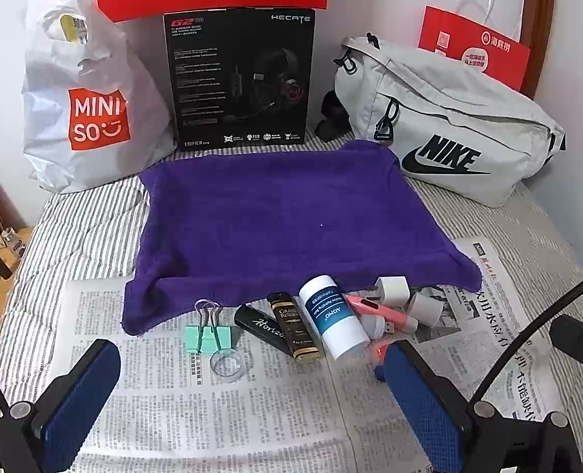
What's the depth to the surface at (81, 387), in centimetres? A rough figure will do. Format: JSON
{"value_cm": 7}
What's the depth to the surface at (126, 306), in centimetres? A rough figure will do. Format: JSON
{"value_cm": 24}
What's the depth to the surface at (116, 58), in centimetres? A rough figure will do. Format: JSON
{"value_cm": 29}
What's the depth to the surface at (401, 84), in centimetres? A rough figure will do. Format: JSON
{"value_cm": 41}
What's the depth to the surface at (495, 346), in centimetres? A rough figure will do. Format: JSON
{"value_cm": 28}
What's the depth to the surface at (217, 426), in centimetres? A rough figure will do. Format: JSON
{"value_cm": 22}
